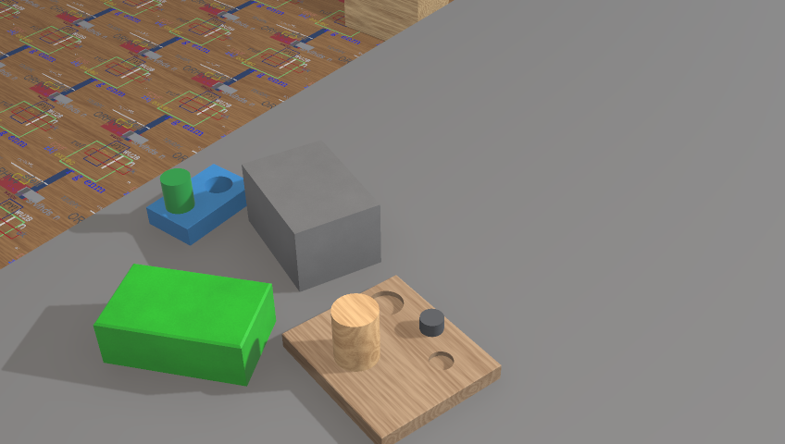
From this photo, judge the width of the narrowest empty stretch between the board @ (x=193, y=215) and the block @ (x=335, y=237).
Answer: ~12 mm.
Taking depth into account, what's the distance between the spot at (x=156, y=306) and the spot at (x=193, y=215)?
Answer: ~109 mm.
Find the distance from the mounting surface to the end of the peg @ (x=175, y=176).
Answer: ~24 mm.
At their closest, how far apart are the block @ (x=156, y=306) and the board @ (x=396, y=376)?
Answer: ~10 mm.
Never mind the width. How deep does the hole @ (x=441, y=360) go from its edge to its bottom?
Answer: ~3 mm.
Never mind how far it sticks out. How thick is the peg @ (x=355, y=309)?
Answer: ~27 mm.
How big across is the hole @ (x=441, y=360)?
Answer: ~15 mm.
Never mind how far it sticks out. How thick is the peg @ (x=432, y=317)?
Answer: ~15 mm.
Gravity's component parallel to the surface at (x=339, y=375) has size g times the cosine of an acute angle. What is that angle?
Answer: ~90°.
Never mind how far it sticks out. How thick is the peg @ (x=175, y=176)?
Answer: ~20 mm.
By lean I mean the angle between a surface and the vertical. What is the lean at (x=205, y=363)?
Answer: ~0°.
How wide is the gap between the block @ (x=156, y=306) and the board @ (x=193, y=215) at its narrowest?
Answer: ~58 mm.
